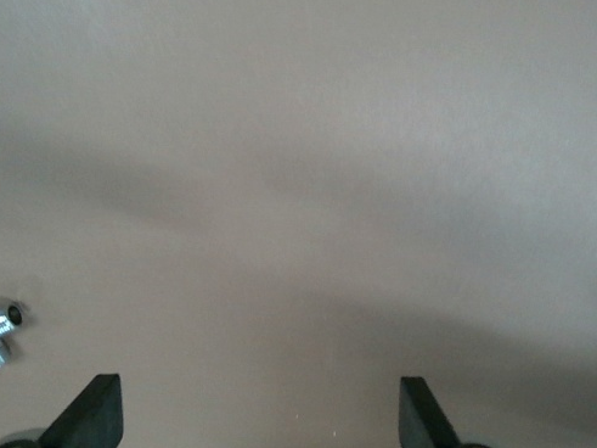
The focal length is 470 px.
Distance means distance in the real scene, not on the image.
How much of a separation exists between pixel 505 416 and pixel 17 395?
14.94 inches

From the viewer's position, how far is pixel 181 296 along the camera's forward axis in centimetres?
32.5

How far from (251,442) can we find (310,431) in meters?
0.047

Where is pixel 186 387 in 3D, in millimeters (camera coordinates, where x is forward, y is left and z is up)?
(346, 83, -121)

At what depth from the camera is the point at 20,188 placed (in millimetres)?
291

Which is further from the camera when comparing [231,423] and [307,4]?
[231,423]

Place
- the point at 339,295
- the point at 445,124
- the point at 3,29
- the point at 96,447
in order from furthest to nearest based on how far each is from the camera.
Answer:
the point at 339,295 → the point at 445,124 → the point at 3,29 → the point at 96,447

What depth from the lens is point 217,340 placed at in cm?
33.8

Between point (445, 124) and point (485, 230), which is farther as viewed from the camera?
point (485, 230)

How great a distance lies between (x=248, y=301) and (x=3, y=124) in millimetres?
191

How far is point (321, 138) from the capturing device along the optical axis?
0.306 m

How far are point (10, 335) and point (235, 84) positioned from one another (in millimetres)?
229

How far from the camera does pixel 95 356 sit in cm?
33.0

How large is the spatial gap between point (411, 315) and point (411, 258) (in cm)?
4.6

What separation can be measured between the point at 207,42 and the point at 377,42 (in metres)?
0.105

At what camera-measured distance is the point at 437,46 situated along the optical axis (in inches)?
11.76

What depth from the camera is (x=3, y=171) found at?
287 mm

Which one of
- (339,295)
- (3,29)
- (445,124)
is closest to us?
(3,29)

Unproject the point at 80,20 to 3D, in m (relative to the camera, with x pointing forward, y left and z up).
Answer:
(0.269, 0.126, 0.118)

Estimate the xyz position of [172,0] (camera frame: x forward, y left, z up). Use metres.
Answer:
(0.272, 0.074, 0.130)

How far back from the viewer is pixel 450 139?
0.317 metres

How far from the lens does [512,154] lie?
32.5cm

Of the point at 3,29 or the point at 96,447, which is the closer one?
the point at 96,447
